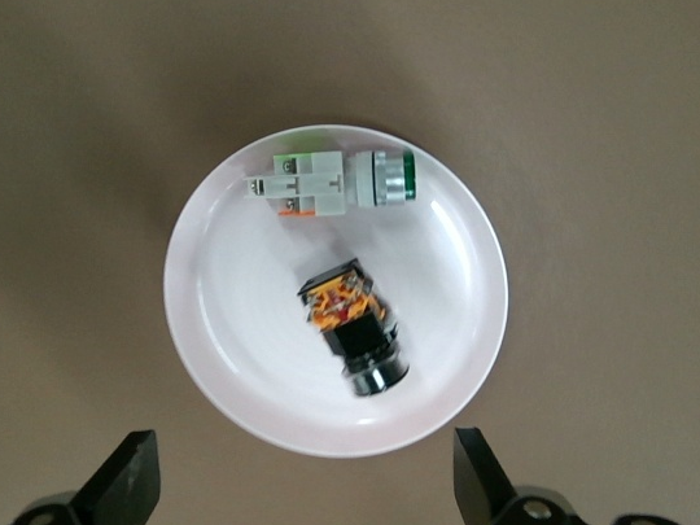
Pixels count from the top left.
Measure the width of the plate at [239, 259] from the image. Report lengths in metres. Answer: 0.19 m
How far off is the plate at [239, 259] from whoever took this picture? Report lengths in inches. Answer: 11 in
